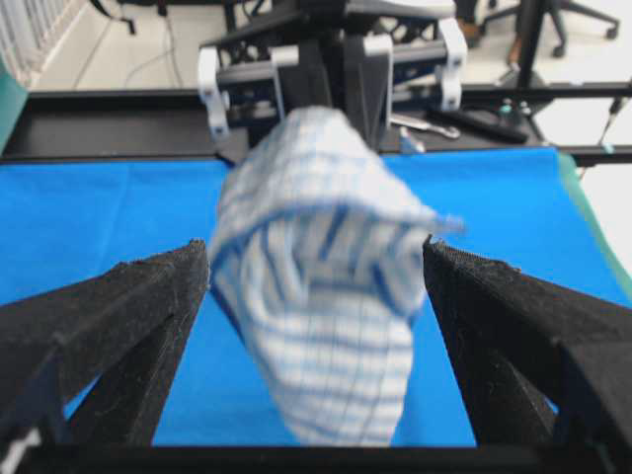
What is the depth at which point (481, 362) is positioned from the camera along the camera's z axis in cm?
13.3

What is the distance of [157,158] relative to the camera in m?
0.806

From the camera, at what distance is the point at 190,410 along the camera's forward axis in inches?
19.81

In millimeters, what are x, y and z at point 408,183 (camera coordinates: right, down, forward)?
(125, -60, 757)

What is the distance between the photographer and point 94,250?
66.2 cm

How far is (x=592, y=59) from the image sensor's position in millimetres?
2678

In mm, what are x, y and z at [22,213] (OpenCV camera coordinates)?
(-322, -22, 715)

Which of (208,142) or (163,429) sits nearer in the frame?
(163,429)

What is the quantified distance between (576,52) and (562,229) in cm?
239.0

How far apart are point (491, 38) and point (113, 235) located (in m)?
2.588

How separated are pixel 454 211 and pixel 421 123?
0.217 meters

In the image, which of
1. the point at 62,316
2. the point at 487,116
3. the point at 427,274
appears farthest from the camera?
the point at 487,116

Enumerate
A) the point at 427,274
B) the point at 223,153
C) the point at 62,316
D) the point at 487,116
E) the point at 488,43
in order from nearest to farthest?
the point at 62,316 → the point at 427,274 → the point at 223,153 → the point at 487,116 → the point at 488,43

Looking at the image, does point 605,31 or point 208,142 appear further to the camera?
point 605,31

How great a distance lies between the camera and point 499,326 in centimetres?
11.1

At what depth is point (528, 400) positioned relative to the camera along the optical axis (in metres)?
0.127

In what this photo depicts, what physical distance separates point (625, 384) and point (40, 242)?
67.0 centimetres

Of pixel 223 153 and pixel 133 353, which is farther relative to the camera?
pixel 223 153

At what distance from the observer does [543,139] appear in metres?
0.842

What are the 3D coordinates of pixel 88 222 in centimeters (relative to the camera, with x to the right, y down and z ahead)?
(-24.1, -1.1, 70.0)

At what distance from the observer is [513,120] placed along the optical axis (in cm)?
88.9

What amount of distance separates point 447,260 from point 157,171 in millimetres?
672

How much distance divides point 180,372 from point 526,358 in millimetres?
468
